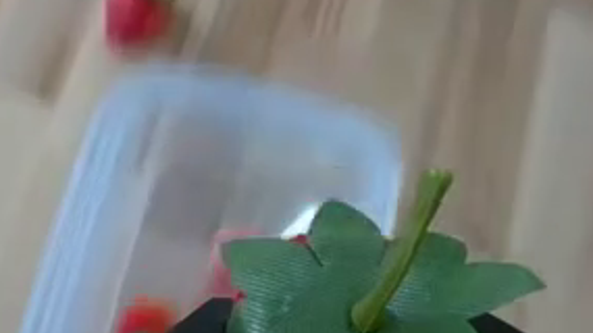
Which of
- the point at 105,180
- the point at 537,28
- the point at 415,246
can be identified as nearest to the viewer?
the point at 415,246

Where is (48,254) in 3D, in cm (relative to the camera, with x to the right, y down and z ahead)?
(-10.7, 3.8, 28.7)

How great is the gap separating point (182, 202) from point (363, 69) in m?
0.109

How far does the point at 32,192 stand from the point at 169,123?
6.8cm

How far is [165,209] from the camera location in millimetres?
300

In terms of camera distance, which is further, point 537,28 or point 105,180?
point 537,28

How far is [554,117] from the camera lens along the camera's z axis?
337 millimetres

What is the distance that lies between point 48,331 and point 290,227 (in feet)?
0.371

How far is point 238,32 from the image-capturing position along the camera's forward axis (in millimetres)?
328

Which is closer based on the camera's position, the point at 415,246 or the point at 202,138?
the point at 415,246

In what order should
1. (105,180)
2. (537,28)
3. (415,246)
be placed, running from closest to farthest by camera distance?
(415,246), (105,180), (537,28)

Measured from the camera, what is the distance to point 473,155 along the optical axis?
32.5 cm

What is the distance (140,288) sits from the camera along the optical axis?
289 mm

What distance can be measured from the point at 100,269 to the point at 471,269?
227 mm

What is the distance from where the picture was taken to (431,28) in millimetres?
343

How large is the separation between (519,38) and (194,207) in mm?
184

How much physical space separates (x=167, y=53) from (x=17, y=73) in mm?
68

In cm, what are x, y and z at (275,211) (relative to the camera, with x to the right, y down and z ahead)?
(-1.0, 2.1, 30.6)

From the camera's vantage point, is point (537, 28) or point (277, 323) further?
point (537, 28)

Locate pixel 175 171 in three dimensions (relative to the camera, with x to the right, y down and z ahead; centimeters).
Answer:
(-5.5, 0.3, 30.5)

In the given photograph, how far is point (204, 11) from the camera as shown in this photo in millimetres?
329

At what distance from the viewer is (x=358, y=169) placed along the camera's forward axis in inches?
12.44

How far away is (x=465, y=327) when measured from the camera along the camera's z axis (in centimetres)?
8.5
